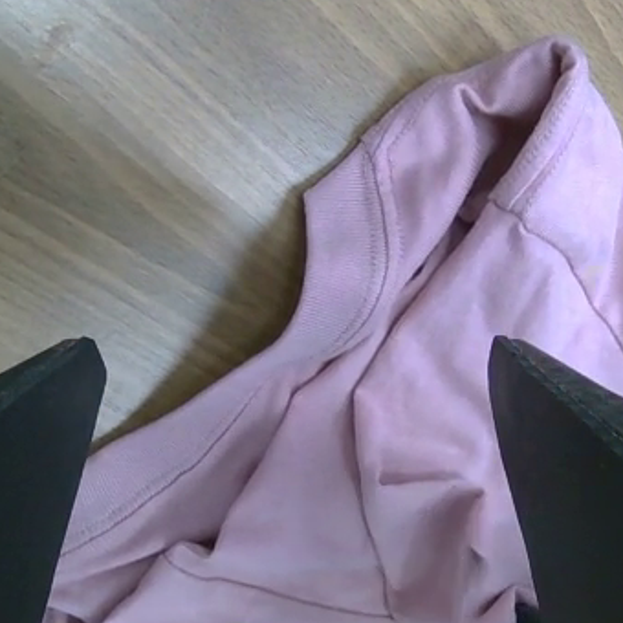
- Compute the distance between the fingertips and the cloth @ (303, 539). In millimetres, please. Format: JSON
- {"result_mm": 116}
